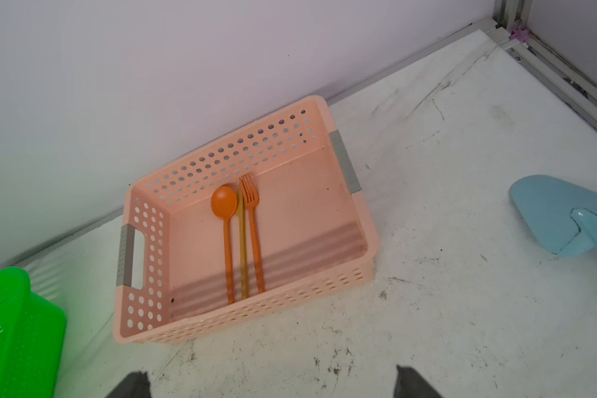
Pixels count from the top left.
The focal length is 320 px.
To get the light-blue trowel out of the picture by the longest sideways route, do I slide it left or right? left
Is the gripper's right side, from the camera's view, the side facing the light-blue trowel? yes
